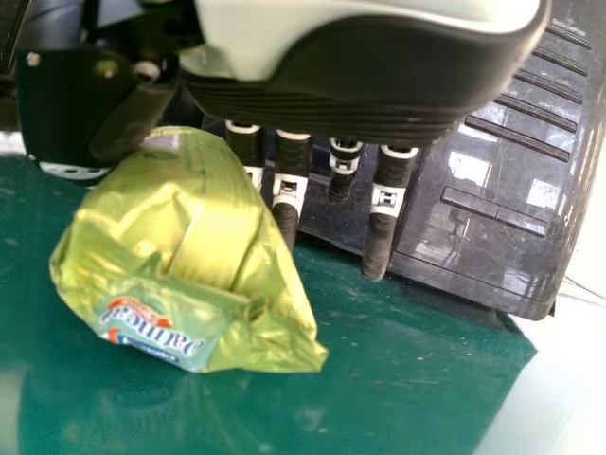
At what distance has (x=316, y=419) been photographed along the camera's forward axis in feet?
0.25

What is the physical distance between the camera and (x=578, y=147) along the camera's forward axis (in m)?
0.16

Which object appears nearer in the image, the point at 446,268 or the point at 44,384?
the point at 44,384

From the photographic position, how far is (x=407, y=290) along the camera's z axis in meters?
0.21

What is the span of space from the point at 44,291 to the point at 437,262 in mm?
180

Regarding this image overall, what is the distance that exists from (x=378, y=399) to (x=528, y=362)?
10.6 centimetres

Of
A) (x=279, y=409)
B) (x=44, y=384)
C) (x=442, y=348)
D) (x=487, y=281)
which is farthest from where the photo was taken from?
(x=487, y=281)

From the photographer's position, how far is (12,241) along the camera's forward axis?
0.10 metres

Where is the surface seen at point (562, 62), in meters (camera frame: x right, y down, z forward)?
(0.140, -0.081, 0.155)

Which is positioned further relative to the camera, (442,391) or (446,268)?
(446,268)

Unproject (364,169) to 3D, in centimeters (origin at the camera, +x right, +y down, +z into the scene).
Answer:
(3.1, -2.3, 21.9)

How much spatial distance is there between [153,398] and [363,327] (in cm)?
9.4

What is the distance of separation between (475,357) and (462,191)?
87 mm

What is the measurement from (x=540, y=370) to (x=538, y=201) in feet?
0.29

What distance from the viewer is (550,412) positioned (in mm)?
97

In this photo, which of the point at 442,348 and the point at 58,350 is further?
the point at 442,348

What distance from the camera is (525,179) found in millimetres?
168

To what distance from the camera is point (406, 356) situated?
0.12 m

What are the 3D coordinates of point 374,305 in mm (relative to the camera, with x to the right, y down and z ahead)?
(30, 51, 170)

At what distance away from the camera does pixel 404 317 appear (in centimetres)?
16.6

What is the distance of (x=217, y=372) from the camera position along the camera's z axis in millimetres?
81

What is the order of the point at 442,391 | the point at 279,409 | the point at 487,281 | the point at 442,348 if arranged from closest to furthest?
the point at 279,409, the point at 442,391, the point at 442,348, the point at 487,281

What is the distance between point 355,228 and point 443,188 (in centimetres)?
6.6
